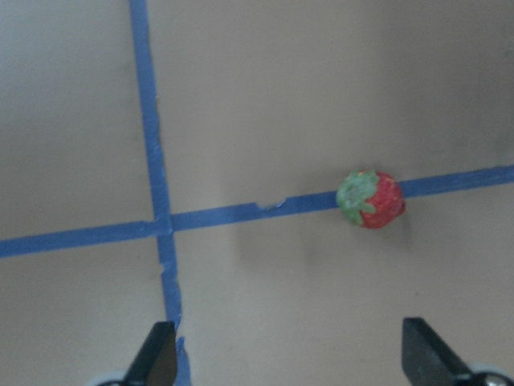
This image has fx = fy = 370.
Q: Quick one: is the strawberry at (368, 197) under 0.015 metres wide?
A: no
